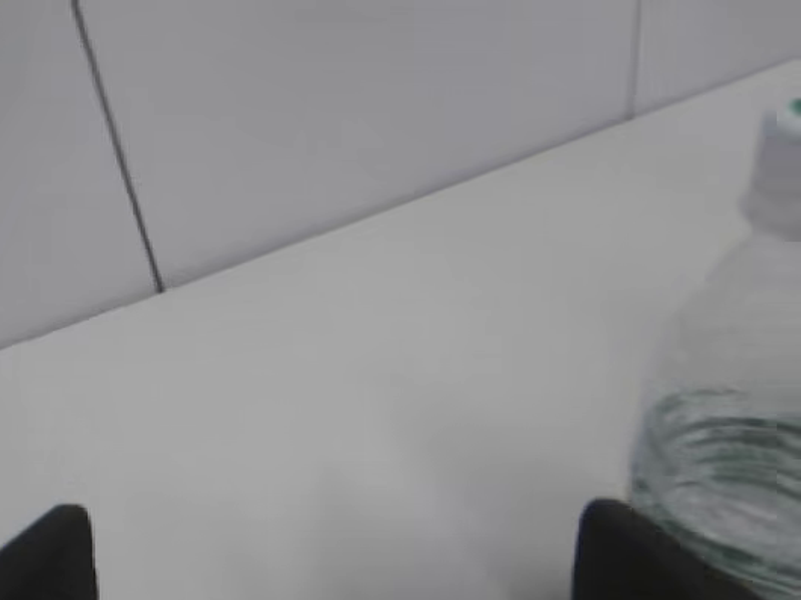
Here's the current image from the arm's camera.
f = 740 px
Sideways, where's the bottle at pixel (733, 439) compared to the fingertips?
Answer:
right by 8.4 centimetres
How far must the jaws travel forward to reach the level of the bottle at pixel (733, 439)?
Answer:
4.0 centimetres
